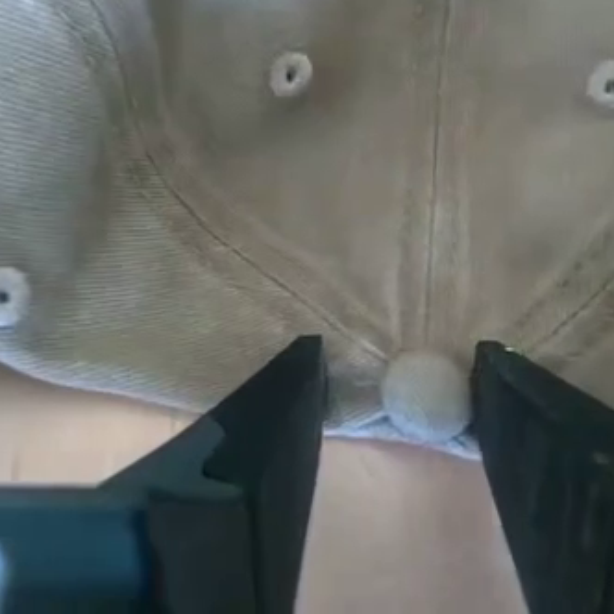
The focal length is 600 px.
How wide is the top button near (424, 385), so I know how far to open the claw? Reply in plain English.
Side to side, the width of the top button near (424, 385) is about 1.4 cm.
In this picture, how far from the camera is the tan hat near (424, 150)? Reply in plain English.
The tan hat near (424, 150) lies at roughly 11.8 cm from the camera.
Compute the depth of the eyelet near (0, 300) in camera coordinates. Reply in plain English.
Seen from the camera, the eyelet near (0, 300) lies at a depth of 10.8 cm.
